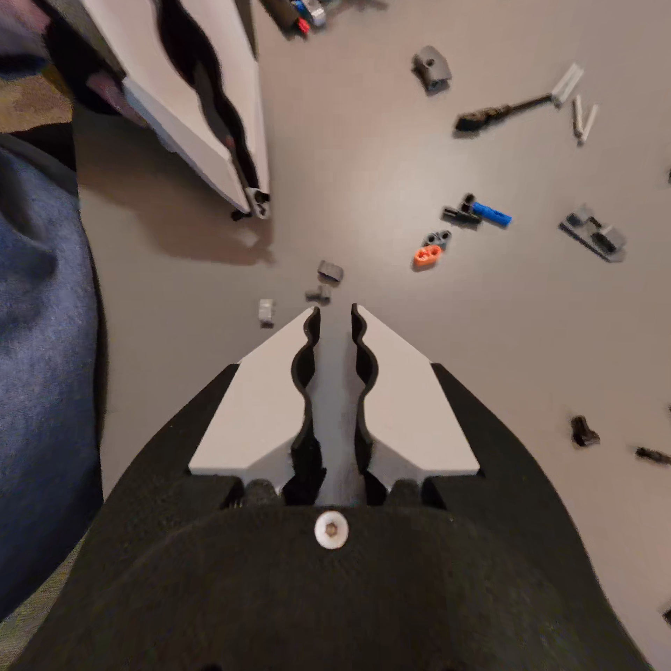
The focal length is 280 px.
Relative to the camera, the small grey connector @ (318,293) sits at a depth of 0.174 meters.
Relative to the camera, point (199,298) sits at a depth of 0.186 meters.
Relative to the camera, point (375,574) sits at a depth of 0.044 meters.
